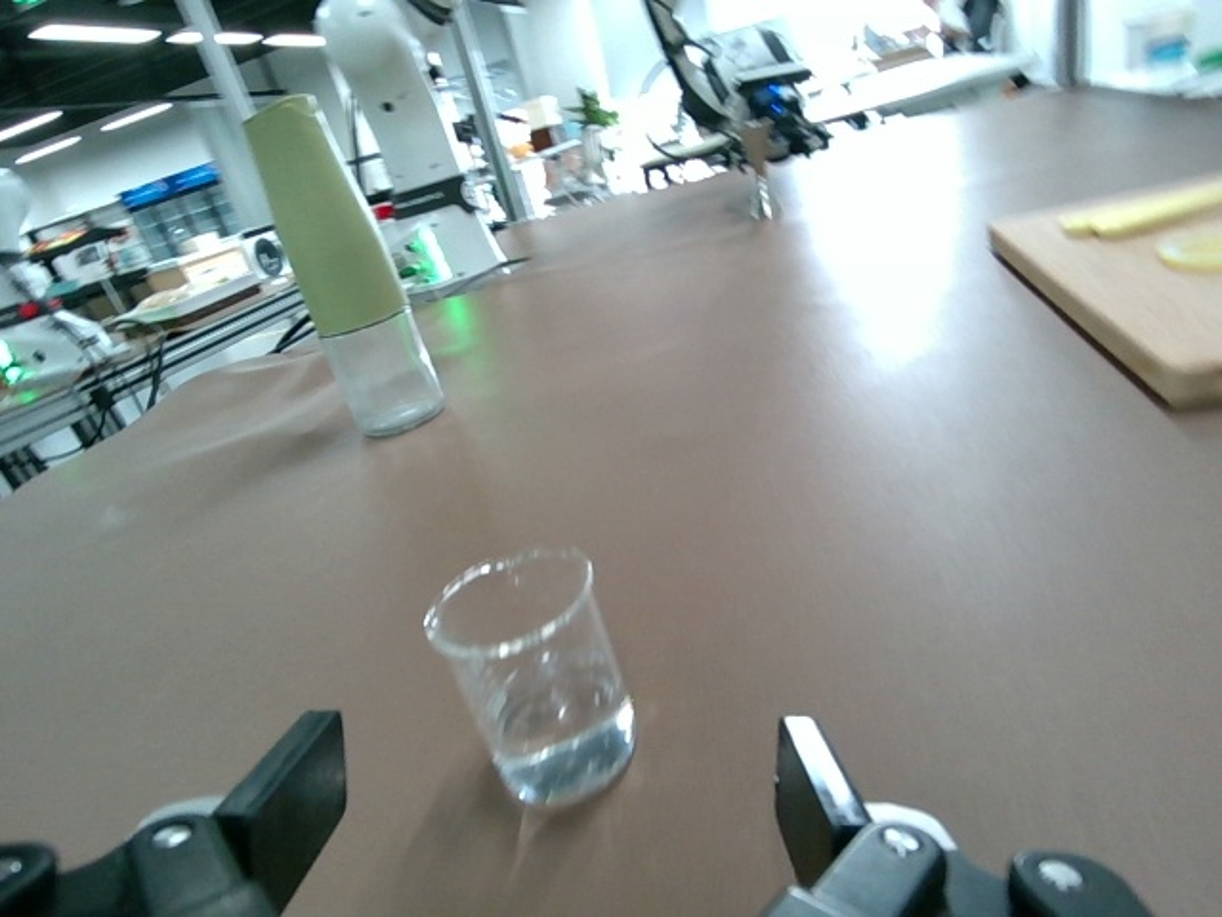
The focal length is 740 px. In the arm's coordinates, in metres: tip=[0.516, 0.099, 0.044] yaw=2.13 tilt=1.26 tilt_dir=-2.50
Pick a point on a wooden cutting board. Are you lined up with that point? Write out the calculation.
Wooden cutting board: at (1152, 314)
Going straight down, the gripper lands at: (629, 879)
Offset right in the image ~ 0.277 m
Offset up in the image ~ 0.230 m
Image right, in the arm's axes = (cos(yaw), sin(yaw)) = (cos(2.13), sin(2.13)) = (-0.531, 0.848)
Image up, in the arm's axes = (-sin(yaw), cos(yaw)) = (-0.848, -0.531)
Move = offset right * image right + offset up * image up = 0.277 * (-0.531, 0.848) + 0.230 * (-0.848, -0.531) = (-0.342, 0.113) m
Goal = tip + move = (0.516, 0.099) + (-0.342, 0.113) = (0.174, 0.212) m
Distance to move = sqrt((-0.342)**2 + 0.113**2) = 0.360 m
Lined up (within 0.02 m)? 0.360 >= 0.02, so no
